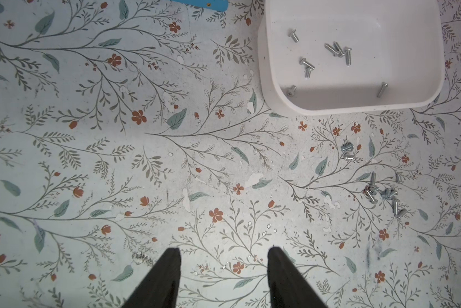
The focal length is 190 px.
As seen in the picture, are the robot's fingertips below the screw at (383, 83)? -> yes
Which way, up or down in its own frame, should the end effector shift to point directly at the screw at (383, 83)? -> up
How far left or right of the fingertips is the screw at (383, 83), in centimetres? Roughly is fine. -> 25 to the right
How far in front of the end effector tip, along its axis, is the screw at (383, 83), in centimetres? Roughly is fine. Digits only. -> 25
